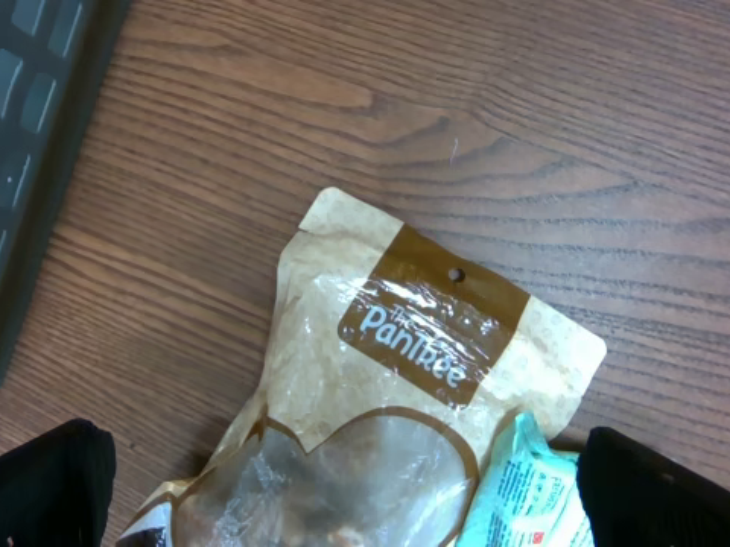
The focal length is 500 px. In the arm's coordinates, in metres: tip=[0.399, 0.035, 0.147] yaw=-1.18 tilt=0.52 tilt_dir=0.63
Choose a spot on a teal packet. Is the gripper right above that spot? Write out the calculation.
Teal packet: pixel (526, 511)
Spot straight below the gripper: (376, 362)
Gap right in the picture ≈ 0.064 m
Gap up in the picture ≈ -0.060 m
Picture right, in the arm's axes = (cos(yaw), sin(yaw)) = (cos(-1.18), sin(-1.18)) = (0.381, -0.925)
Picture up, in the arm's axes = (-sin(yaw), cos(yaw)) = (0.925, 0.381)
Move = gap right · picture right + gap up · picture up = 0.064 · (0.381, -0.925) + (-0.060) · (0.925, 0.381) = (-0.031, -0.082) m
Goal = tip + move = (0.399, 0.035) + (-0.031, -0.082) = (0.368, -0.047) m
Length of the move = √((-0.031)² + (-0.082)²) = 0.088 m
Lined up (within 0.02 m)? 0.088 ≥ 0.02, so no
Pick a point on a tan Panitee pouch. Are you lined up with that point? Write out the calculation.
Tan Panitee pouch: pixel (418, 350)
Spot straight below the gripper: (376, 362)
Gap right in the picture ≈ 0.019 m
Gap up in the picture ≈ 0.005 m
Picture right, in the arm's axes = (cos(yaw), sin(yaw)) = (cos(-1.18), sin(-1.18)) = (0.381, -0.925)
Picture up, in the arm's axes = (-sin(yaw), cos(yaw)) = (0.925, 0.381)
Move = gap right · picture right + gap up · picture up = 0.019 · (0.381, -0.925) + 0.005 · (0.925, 0.381) = (0.012, -0.016) m
Goal = tip + move = (0.399, 0.035) + (0.012, -0.016) = (0.411, 0.019) m
Length of the move = √(0.012² + (-0.016)²) = 0.02000 m
Lined up (within 0.02 m)? 0.02000 ≥ 0.02, so no
